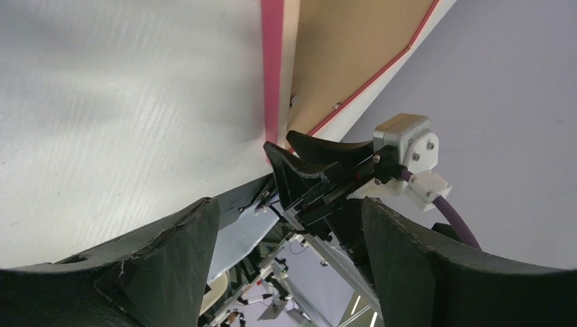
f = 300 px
Is pixel (85, 52) nearer to the camera than pixel (354, 276), or the other way round?
=> Pixel (85, 52)
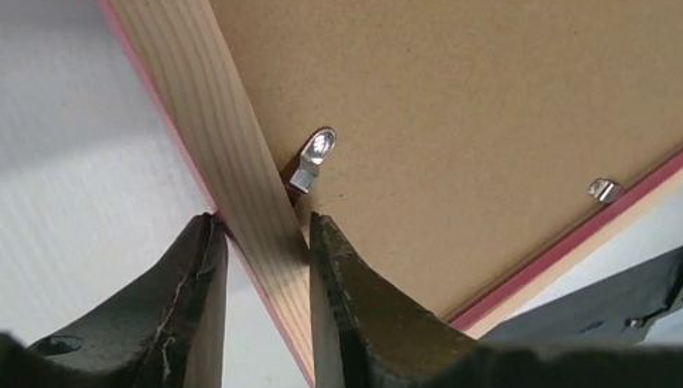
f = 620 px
Is pixel (328, 54) nearer to the camera than pixel (663, 14), or the other way round?
=> Pixel (328, 54)
